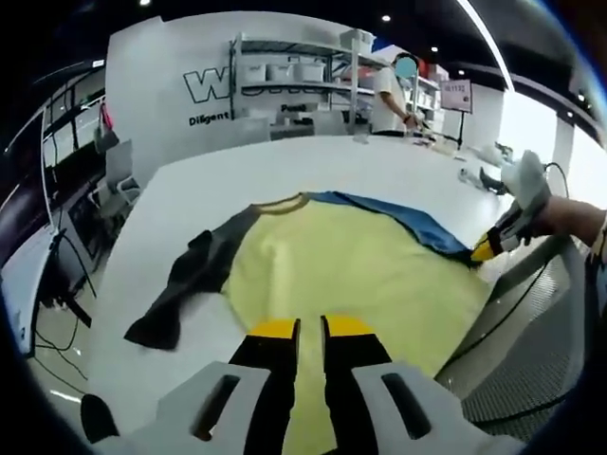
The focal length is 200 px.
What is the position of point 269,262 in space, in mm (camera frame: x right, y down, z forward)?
(-56, 51, 286)

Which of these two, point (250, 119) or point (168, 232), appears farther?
point (250, 119)

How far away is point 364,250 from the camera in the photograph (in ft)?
1.044

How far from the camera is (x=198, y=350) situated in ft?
0.568

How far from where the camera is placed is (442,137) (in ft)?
5.475

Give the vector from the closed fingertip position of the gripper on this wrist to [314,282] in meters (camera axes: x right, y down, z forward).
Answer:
(0.011, 0.024, 0.138)

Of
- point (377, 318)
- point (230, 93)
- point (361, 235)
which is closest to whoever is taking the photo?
point (377, 318)

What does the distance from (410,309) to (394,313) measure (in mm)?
25

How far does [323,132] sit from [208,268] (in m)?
2.227

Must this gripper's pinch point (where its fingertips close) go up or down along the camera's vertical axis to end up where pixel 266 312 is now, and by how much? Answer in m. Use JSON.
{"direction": "down", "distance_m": 0.051}

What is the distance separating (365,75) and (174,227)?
11.533ft

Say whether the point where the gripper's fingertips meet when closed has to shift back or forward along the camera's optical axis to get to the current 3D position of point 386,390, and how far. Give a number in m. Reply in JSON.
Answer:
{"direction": "back", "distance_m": 0.079}

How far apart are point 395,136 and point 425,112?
9.569ft

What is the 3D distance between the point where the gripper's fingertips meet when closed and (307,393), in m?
0.111

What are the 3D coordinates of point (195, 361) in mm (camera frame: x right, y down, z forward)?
(-125, 150, 161)

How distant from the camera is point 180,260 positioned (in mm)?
250

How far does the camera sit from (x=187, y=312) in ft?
0.700

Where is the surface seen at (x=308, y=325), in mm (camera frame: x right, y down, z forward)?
(1, 112, 208)

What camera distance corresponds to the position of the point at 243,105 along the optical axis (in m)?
2.211

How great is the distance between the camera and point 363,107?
8.855ft

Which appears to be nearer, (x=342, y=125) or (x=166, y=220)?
(x=166, y=220)

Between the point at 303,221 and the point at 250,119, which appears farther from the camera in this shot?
the point at 250,119

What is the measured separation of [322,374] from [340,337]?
12.3 cm

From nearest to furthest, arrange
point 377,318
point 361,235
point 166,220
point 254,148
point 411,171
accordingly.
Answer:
point 377,318 → point 361,235 → point 166,220 → point 411,171 → point 254,148

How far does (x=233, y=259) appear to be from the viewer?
0.299 metres

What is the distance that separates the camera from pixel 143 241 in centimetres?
33.1

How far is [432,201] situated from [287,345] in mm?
548
